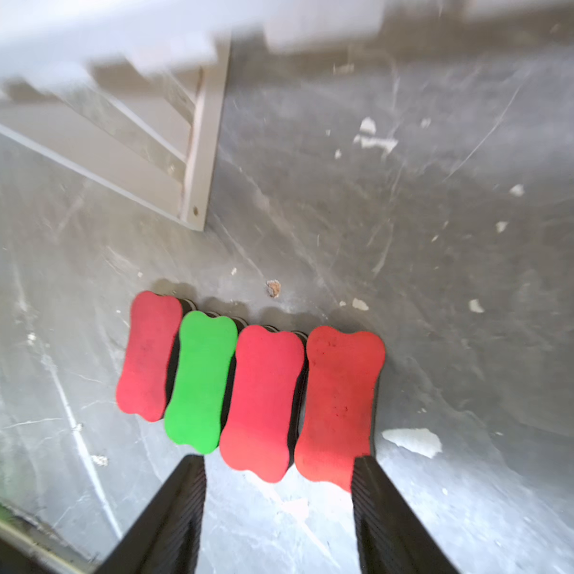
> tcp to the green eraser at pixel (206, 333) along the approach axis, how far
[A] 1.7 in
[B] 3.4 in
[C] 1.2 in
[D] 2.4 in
B
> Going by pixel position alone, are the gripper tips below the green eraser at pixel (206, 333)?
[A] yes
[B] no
A
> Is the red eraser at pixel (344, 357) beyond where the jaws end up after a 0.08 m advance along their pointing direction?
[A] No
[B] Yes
A
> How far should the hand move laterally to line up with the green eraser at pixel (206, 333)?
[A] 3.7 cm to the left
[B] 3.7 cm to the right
A
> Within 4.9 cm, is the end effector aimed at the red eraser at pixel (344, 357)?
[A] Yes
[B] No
A
